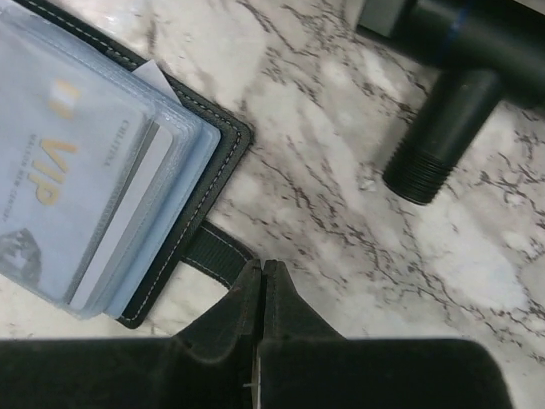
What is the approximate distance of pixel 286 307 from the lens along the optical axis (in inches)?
3.80

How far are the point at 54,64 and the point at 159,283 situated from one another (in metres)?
0.09

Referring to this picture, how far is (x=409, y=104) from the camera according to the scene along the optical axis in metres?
0.14

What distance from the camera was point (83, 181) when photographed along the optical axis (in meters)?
0.14

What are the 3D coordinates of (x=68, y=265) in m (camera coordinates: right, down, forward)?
(-0.078, 0.024, 0.152)

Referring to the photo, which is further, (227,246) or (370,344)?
(227,246)

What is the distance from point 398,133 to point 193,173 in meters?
0.07

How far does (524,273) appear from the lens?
15.3cm

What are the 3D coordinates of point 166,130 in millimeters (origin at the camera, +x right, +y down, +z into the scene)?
(-35, -24, 130)

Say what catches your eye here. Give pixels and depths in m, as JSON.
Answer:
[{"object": "dark grey tube", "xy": [463, 105], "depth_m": 0.113}]

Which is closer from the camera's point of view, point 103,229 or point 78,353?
point 78,353

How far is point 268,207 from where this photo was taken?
6.06 inches

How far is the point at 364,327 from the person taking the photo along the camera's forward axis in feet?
0.55

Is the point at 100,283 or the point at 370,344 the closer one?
the point at 370,344

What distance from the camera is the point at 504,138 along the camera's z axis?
0.14m

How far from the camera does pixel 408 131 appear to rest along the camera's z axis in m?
0.13

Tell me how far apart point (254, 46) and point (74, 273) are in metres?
0.11
